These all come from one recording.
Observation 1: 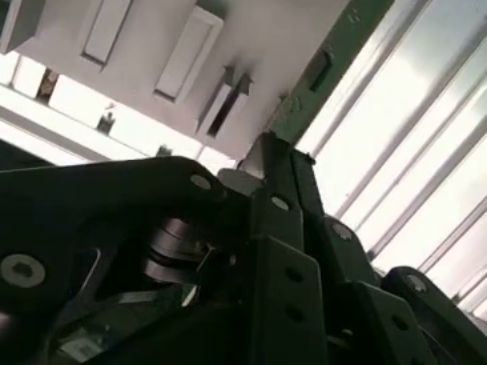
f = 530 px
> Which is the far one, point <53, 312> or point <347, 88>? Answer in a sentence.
It would be point <347, 88>.
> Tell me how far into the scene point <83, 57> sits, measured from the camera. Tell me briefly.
28.5 cm, roughly.
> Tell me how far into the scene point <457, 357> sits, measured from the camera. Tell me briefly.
10.6 cm.
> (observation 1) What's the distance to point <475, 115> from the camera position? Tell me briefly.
Around 31.5 cm.
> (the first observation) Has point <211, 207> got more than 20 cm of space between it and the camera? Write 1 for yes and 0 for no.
0
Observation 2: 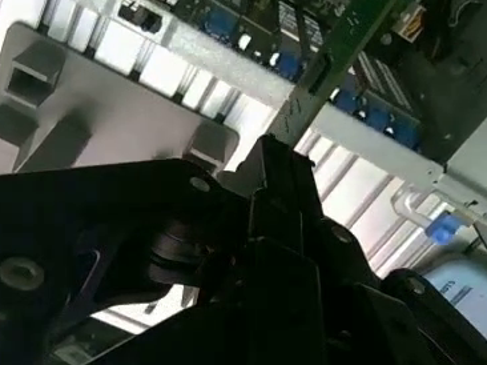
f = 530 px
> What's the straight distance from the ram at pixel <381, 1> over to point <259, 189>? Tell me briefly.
About 7.3 cm.
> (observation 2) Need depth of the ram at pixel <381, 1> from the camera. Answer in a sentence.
The depth is 15.7 cm.
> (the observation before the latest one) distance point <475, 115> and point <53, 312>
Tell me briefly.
roughly 30.0 cm
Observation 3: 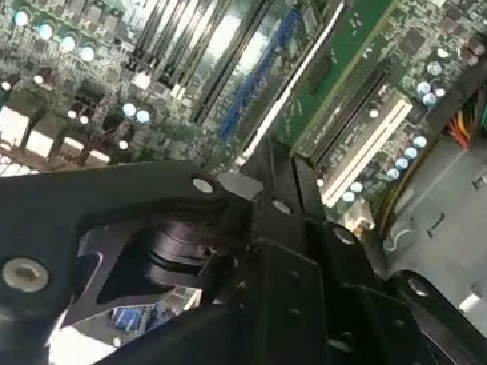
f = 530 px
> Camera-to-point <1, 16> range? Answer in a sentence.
Its depth is about 31.1 cm.
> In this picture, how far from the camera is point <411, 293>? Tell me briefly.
Around 11.9 cm.
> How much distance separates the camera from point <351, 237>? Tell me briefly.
13.2 cm.
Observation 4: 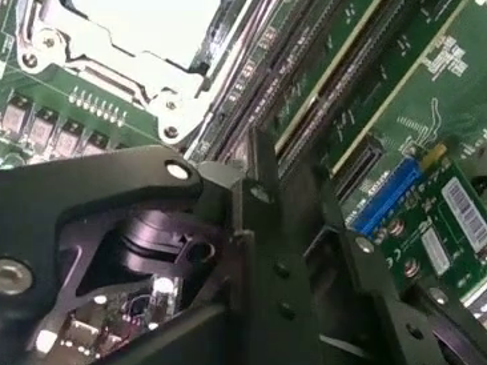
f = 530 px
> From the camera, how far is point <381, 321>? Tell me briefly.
Approximately 9.5 cm.
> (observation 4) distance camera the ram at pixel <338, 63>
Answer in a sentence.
I'd say 18.2 cm.
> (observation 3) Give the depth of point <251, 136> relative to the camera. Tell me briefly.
Looks like 26.8 cm.
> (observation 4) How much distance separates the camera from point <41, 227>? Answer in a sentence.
It's roughly 7.9 cm from the lens.
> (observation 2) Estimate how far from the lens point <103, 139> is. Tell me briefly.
Roughly 46.4 cm.
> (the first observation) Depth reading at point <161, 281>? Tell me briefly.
Close to 11.0 cm.
